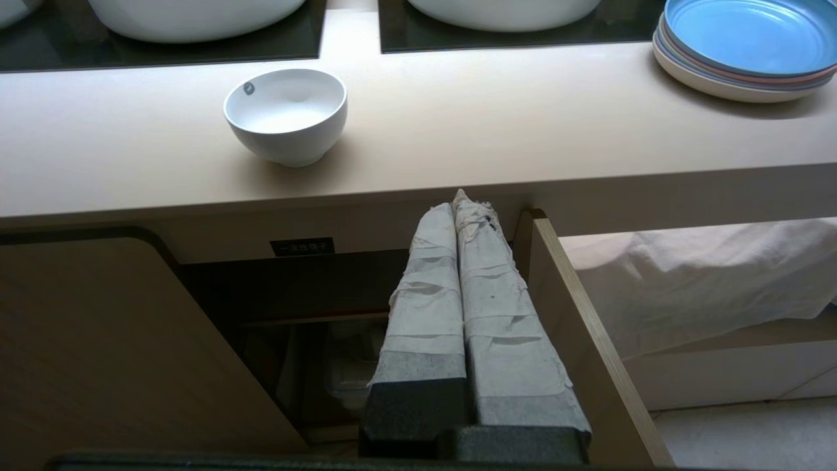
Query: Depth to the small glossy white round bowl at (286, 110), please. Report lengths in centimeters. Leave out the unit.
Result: 44.5
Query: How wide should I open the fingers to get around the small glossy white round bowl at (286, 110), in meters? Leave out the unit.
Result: 0.110
